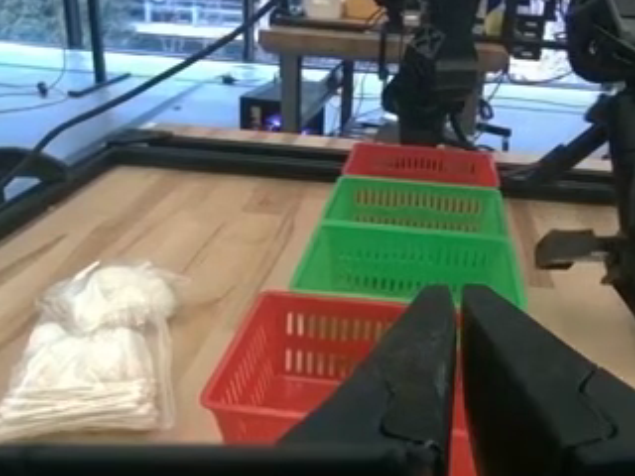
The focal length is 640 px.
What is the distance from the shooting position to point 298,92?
215.6cm

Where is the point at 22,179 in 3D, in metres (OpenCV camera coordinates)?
(-0.299, -0.062, 0.702)

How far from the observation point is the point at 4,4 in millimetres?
4459

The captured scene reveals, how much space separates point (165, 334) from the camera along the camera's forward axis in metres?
0.462

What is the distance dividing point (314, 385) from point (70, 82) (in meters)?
4.482

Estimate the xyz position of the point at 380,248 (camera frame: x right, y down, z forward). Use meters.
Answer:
(0.051, 0.008, 0.509)

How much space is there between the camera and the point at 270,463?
3.5 centimetres

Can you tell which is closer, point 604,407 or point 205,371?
point 604,407

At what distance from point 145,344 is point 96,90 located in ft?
13.648

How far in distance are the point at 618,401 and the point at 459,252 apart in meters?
0.441

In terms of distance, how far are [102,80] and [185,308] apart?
4.294 m

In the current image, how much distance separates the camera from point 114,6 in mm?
4379

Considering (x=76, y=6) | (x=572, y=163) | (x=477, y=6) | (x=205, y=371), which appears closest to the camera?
(x=205, y=371)

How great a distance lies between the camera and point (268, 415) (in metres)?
0.310

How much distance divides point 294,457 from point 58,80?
4.844 meters

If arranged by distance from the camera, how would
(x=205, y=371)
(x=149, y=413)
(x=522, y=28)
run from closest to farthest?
1. (x=149, y=413)
2. (x=205, y=371)
3. (x=522, y=28)

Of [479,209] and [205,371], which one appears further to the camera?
[479,209]

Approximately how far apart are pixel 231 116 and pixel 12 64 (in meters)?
1.973

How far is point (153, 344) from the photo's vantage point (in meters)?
0.434

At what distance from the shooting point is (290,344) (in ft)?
1.362

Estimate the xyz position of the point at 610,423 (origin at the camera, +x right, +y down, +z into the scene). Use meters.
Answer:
(0.028, 0.018, 0.058)

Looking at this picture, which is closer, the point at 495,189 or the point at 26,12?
the point at 495,189

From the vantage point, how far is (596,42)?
1.495ft
